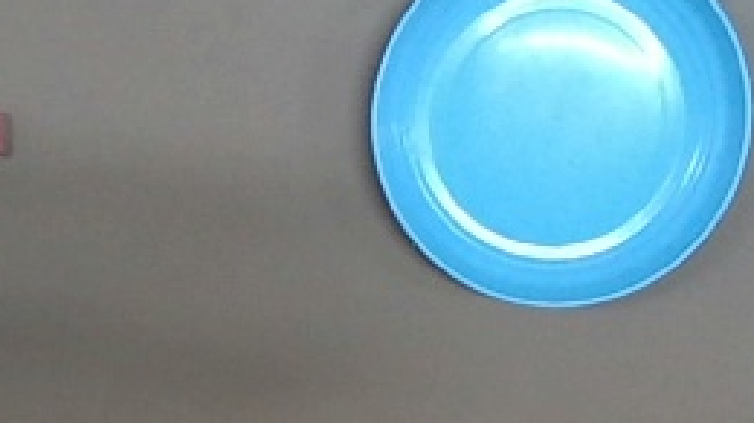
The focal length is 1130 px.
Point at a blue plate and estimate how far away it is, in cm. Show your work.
Position in the image: (564, 99)
Edges: (372, 117), (749, 117)
Span in the image = 749 − 372 = 377 px
Actual span ≈ 19.5 cm
Distance from the camera = focal length × actual span ÷ span in the image = 1130 × 19.5 ÷ 377 = 58.4 cm
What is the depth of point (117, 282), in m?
0.634
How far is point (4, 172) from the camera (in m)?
0.622
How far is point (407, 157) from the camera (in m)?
0.598
